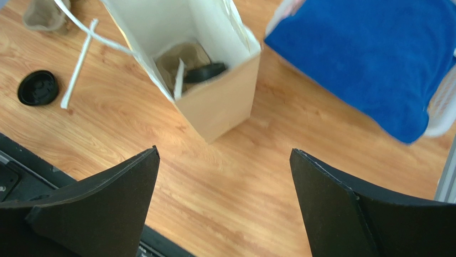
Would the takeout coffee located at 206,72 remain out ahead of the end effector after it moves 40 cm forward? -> No
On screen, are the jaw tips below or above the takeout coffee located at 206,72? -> Below
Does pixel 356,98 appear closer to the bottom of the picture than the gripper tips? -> No
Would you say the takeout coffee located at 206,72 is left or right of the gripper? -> left
